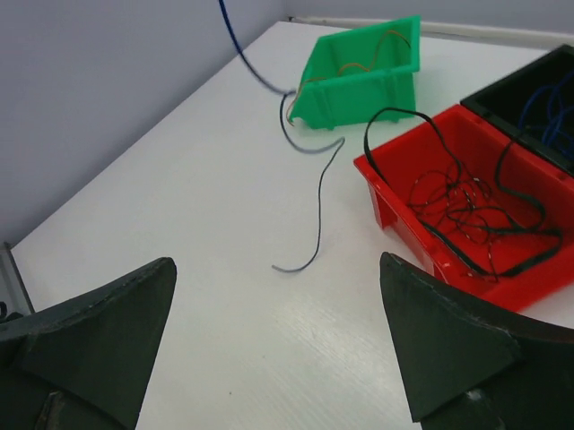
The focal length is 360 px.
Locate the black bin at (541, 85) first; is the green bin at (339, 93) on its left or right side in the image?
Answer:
left
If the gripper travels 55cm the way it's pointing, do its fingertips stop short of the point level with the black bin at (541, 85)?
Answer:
no
